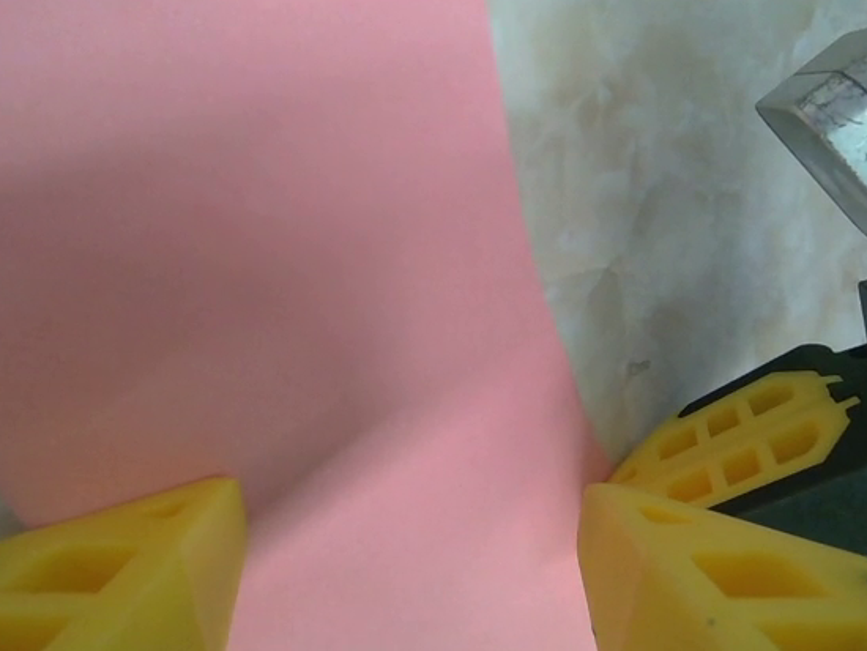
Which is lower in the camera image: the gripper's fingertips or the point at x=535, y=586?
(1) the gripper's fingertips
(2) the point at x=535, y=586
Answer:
2
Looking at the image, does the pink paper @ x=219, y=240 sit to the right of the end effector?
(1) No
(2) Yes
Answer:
1
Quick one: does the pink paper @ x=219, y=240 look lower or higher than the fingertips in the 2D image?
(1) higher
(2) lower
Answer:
1
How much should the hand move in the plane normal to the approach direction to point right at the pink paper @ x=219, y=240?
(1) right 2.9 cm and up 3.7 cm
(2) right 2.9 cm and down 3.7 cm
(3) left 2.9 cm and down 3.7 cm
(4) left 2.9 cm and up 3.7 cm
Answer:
4
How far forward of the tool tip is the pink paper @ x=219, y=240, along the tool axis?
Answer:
1.8 cm
